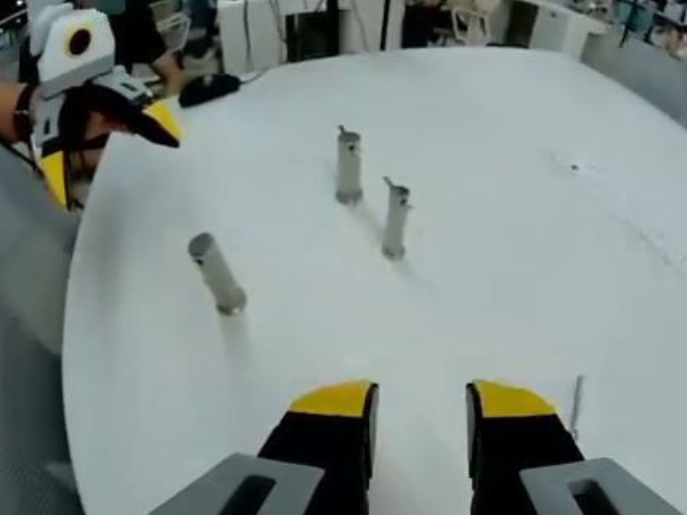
(1) What depth does the camera see the loose cotter pin @ (577, 397) at?
Solution: about 17.6 centimetres
(2) What distance is point (443, 310) from the camera at?
Solution: about 23.1 centimetres
(3) What's nearer the camera in this picture, point (617, 443) or point (548, 294)?
Solution: point (617, 443)
(4) From the camera, how far is point (146, 339)?
Solution: about 22.5 centimetres
(5) Estimate the camera's range to point (660, 464).
Solution: about 12.4 centimetres
